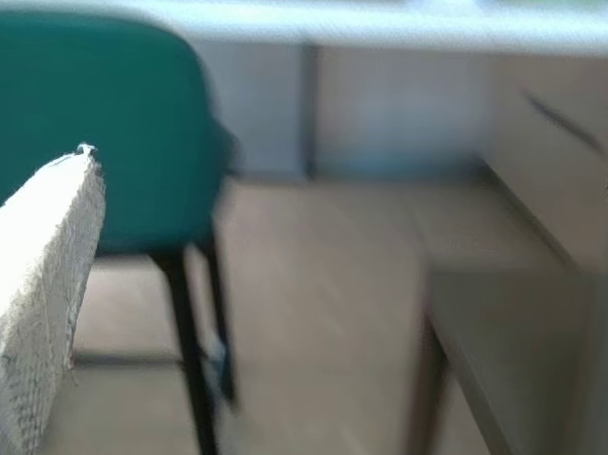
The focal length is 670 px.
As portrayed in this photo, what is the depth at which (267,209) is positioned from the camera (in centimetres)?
230.5

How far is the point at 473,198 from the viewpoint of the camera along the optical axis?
2435 mm

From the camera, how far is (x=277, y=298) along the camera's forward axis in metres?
1.773

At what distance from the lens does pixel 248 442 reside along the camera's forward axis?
129.1 cm

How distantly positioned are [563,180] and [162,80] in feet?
4.904

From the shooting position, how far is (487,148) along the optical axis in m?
2.600

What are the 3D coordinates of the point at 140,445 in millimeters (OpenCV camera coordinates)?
(-310, 415, 1273)

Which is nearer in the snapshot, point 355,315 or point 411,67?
point 355,315

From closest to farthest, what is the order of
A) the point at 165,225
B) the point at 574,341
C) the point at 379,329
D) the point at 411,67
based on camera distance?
the point at 574,341 < the point at 165,225 < the point at 379,329 < the point at 411,67

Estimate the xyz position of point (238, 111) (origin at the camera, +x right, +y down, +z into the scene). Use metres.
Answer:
(-0.241, -0.435, 2.478)

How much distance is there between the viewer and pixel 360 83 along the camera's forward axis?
2.519 meters

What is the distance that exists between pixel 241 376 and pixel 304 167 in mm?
1251

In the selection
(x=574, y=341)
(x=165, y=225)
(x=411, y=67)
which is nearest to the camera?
(x=574, y=341)

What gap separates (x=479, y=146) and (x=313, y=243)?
941 mm

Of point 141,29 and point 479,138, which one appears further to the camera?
point 479,138

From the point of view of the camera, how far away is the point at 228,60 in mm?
2404

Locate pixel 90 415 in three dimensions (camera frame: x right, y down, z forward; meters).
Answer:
(-0.427, 0.378, 1.339)

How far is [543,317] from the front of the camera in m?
0.661

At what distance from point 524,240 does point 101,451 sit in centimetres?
144.5

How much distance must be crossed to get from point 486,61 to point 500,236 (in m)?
0.725

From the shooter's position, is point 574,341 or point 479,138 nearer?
point 574,341

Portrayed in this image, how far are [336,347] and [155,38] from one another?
104.6 cm

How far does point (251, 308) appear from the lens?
172.9 cm
